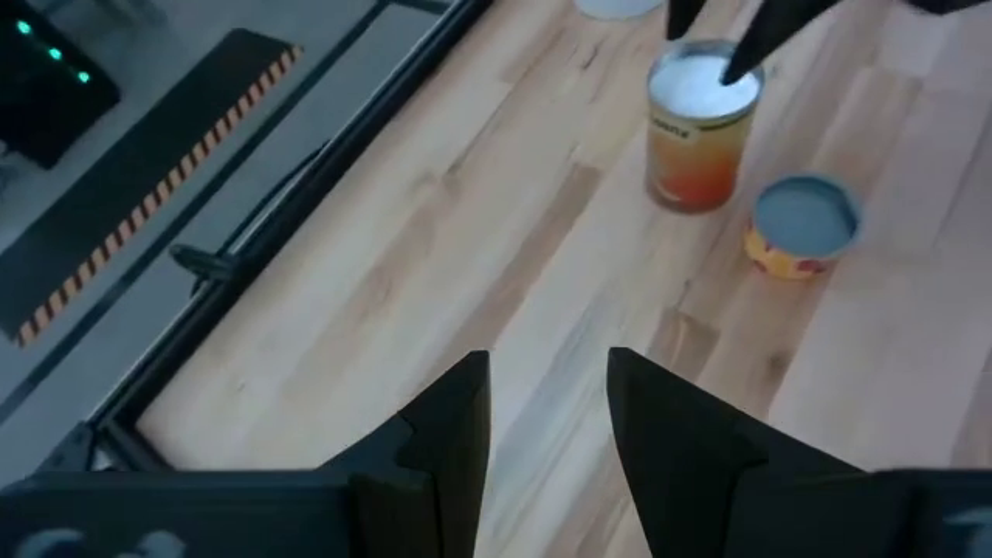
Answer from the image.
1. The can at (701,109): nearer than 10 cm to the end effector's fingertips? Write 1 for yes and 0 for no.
0
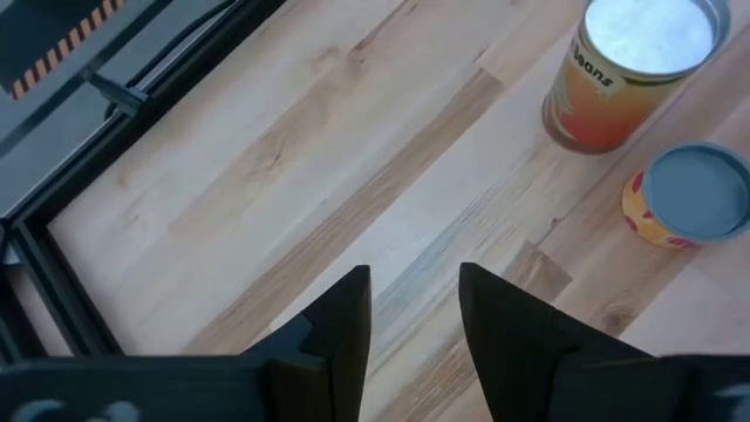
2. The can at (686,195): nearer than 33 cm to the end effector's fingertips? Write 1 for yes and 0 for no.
1
